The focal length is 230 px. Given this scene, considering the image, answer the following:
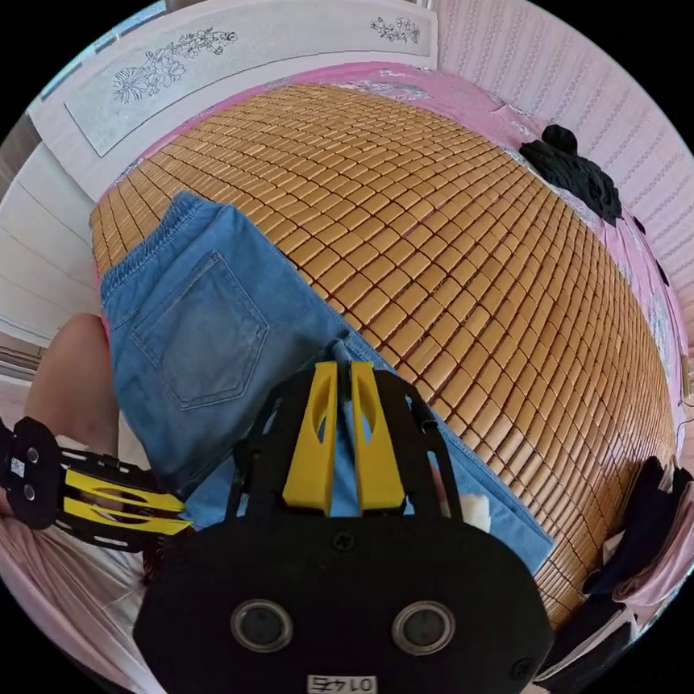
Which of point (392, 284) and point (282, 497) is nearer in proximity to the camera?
point (282, 497)

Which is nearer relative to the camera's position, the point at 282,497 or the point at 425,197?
the point at 282,497

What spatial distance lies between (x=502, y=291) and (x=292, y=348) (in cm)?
25.8

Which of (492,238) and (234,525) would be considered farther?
(492,238)

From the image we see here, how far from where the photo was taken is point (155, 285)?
0.200 m

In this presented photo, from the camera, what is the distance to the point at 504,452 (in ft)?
0.631

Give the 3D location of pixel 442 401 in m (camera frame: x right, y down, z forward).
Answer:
(0.094, 0.052, 0.206)

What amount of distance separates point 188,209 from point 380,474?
33.0cm

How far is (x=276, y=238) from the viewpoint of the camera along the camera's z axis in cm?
24.4

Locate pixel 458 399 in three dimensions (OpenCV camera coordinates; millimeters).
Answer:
(111, 50, 206)

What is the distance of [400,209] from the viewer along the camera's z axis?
263mm

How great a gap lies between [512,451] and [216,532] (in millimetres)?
272

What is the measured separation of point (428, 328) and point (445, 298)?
43 mm

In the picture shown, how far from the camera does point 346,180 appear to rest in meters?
0.279

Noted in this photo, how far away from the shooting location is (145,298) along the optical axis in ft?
0.649

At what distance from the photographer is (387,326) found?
22.1cm

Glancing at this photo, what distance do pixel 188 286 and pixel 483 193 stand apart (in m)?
0.450

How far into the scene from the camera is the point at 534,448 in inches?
7.62

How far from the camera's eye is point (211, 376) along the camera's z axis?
0.624ft

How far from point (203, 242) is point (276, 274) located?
10.3cm

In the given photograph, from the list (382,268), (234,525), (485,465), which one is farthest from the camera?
(382,268)

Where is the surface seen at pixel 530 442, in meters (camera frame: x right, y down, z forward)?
(0.214, 0.105, 0.196)

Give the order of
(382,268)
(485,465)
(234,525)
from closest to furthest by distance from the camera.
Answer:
(234,525) < (485,465) < (382,268)
